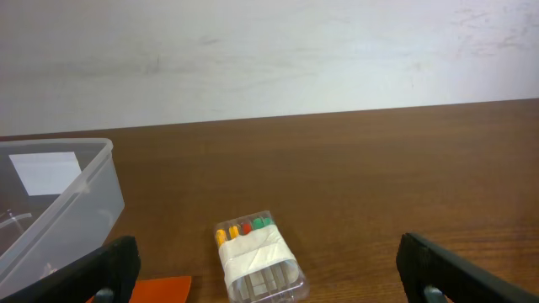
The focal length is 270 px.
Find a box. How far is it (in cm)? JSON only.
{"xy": [264, 278], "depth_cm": 23.8}
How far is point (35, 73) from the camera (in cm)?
54.0
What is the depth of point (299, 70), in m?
0.588
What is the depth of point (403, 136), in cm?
52.4
